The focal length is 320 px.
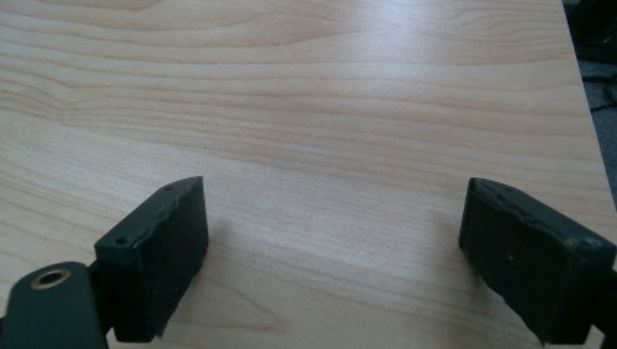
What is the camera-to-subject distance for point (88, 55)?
143 millimetres

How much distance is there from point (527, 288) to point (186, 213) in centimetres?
7.7

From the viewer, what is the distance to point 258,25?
0.153m

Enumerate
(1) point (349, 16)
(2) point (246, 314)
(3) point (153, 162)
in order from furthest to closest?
1. (1) point (349, 16)
2. (3) point (153, 162)
3. (2) point (246, 314)

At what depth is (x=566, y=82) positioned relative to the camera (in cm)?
13.7

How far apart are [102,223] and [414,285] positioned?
103 millimetres

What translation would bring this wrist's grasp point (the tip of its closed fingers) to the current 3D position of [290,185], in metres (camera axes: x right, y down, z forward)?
(-0.015, -0.003, 0.000)

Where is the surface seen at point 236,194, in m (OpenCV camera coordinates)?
(-0.025, 0.007, 0.111)

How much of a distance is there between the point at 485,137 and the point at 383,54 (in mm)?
58

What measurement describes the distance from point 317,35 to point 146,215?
0.390 ft

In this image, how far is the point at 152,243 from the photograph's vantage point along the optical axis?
0.062 metres

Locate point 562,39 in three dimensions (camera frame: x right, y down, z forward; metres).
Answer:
(0.122, -0.064, 0.150)

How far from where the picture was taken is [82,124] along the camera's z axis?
0.410 feet

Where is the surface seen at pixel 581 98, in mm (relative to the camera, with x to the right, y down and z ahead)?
(116, -32, 133)

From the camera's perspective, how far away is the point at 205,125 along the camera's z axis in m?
0.125

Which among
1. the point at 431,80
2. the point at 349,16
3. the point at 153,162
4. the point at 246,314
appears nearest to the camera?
the point at 246,314

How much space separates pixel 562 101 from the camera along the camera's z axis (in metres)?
0.132

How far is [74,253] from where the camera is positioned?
0.101 meters

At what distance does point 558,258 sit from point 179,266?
7.7 cm

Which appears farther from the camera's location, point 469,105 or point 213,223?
point 469,105

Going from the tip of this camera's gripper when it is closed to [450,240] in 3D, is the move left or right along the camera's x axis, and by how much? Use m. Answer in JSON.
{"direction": "right", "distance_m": 0.038}

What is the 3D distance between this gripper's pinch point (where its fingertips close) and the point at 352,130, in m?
0.028

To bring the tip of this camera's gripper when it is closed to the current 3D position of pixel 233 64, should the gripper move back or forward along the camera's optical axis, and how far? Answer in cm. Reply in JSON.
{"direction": "forward", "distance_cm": 2.9}

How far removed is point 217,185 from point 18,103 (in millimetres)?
95

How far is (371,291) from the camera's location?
0.096 metres

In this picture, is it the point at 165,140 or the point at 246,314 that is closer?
the point at 246,314

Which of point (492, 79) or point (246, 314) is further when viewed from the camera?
point (492, 79)
